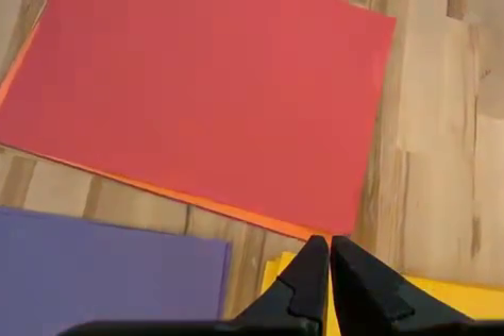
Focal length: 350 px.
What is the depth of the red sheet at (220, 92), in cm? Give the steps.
True span ~ 31.2 cm
Edge pixels: (28, 52), (372, 125)
Span in pixels = sqrt((372 - 28)**2 + (125 - 52)**2) = 352 px
Depth = focal length * true span / span in pixels = 350 * 31.2 / 352 = 31.0 cm
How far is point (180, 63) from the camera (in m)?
0.314
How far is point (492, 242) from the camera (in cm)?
35.3
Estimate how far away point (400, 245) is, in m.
0.331
